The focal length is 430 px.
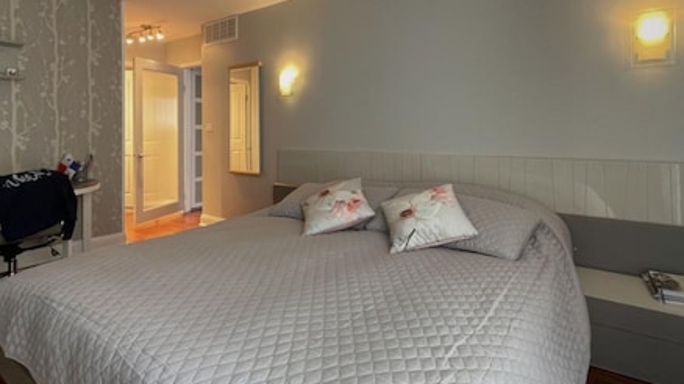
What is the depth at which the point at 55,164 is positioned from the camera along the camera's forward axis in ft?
12.9

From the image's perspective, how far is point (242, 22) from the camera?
172 inches

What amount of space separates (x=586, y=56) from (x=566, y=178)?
2.28 ft

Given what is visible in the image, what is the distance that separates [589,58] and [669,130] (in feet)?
1.84

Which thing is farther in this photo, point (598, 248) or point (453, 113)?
point (453, 113)

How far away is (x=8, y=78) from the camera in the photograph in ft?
11.6

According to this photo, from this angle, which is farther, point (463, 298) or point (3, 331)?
point (3, 331)

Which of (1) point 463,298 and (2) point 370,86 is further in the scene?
(2) point 370,86

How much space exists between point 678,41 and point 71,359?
9.32 ft

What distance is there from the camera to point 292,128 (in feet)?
12.9

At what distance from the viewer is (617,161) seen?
2.21 m

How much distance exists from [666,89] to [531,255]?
3.84 ft

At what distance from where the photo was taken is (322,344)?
1.07 metres

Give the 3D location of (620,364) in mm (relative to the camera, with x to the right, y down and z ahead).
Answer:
(1264, 779, 1868)

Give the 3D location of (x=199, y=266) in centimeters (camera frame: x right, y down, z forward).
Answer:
(-54, 28, 169)

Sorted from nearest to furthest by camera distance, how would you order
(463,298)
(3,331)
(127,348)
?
(127,348)
(463,298)
(3,331)

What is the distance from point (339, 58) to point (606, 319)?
2636mm

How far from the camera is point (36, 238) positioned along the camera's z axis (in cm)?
300

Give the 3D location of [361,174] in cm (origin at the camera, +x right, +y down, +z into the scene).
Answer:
(16, -15, 338)

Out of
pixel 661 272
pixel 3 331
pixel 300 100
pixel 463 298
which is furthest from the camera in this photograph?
pixel 300 100

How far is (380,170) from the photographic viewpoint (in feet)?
10.7

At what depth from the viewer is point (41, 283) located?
1565 millimetres

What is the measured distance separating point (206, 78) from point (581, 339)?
4.49 metres
